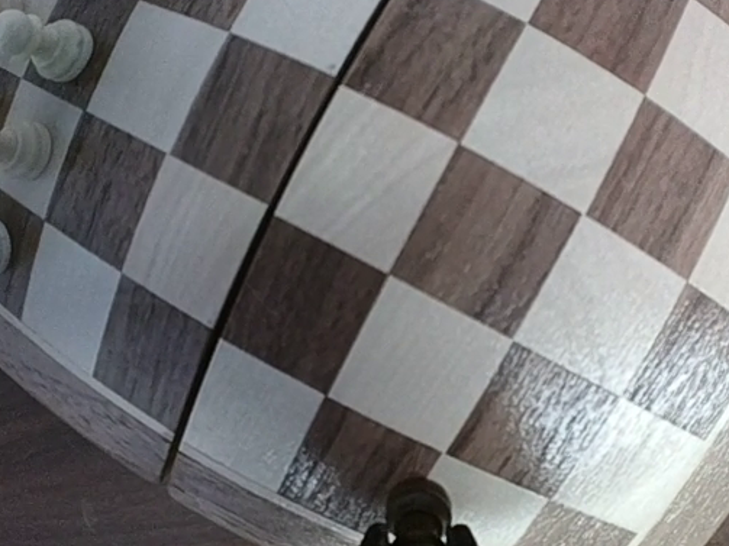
If I'm looking through this camera, how far away is point (467, 478) in m? Just the number.

0.104

From the camera, how far is point (271, 404) in m? Just the number.

0.108

Work out how far point (92, 313) is from the camera's viewpoint. (in m) Just the number.

0.112

Let me know the depth of point (142, 96). (in m) Just the number.

0.104

